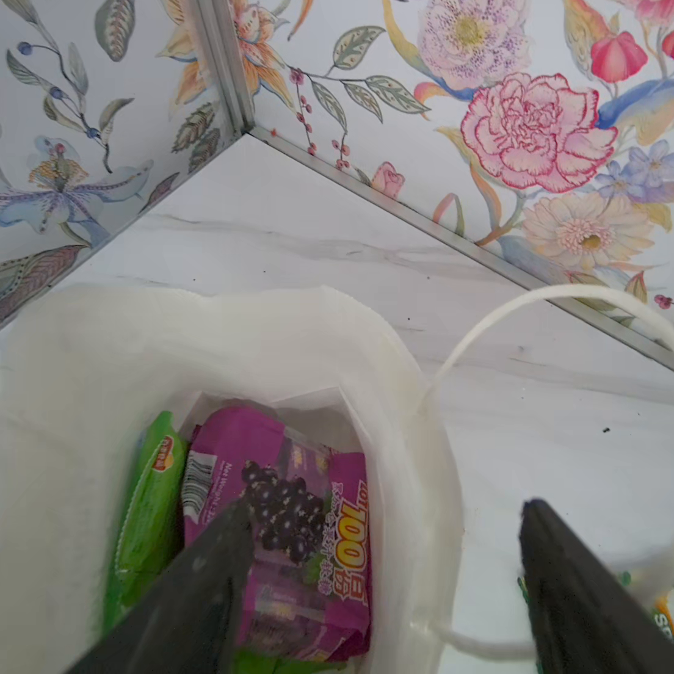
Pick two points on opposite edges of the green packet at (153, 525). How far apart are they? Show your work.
Physical size ≈ 3.7 cm
Edges: (122, 518), (182, 532)
Size in pixels = √((182 - 122)² + (532 - 518)²) = 62 px
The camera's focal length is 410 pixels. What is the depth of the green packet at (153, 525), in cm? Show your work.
Depth = focal length × physical size / size in pixels = 410 × 3.7 / 62 = 24.5 cm
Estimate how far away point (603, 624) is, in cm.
6.2
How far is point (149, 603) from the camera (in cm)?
6.5
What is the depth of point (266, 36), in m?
0.541
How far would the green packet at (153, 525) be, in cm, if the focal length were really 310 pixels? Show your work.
Depth = focal length × physical size / size in pixels = 310 × 3.7 / 62 = 18.5 cm
